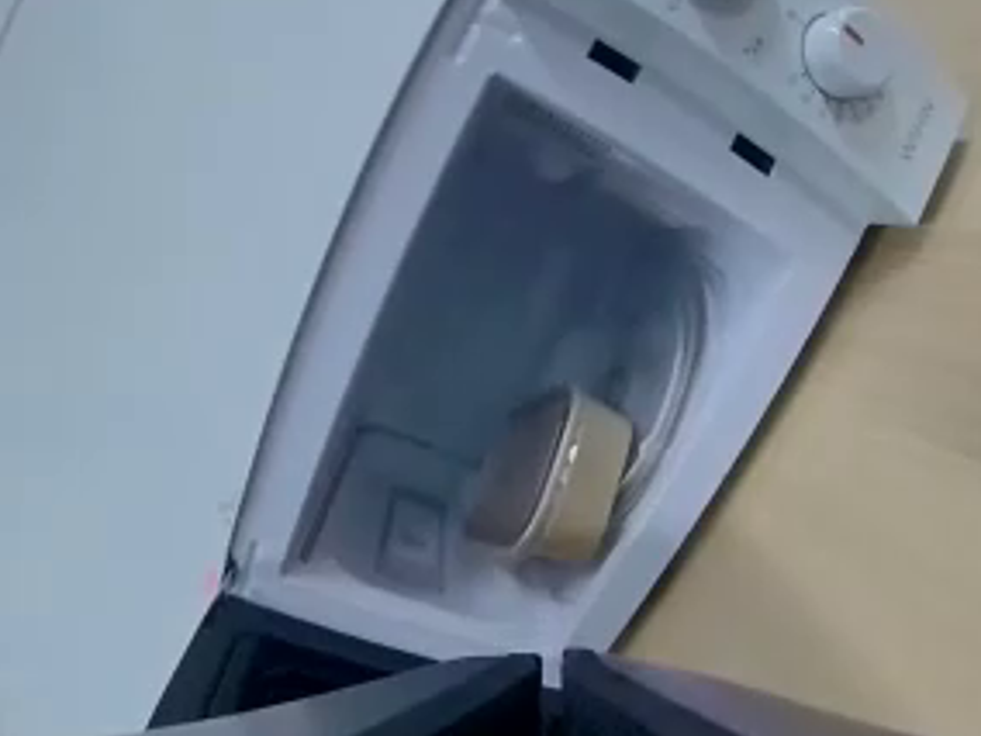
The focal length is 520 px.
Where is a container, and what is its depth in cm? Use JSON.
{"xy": [568, 471], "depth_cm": 29.3}
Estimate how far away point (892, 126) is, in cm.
20.3
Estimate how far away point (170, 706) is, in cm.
17.1
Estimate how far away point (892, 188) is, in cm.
21.4
